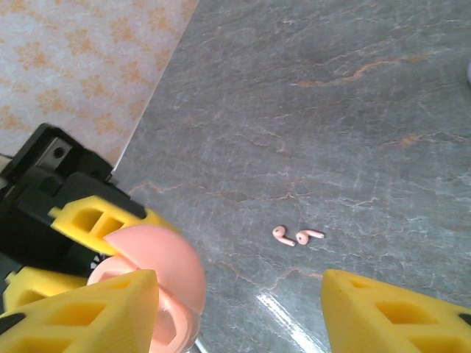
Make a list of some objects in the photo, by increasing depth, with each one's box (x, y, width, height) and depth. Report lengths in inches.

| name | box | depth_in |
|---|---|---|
| pink wireless earbud | [296, 229, 29, 16] | 13.5 |
| pink wireless earbud | [272, 226, 23, 20] | 14.4 |

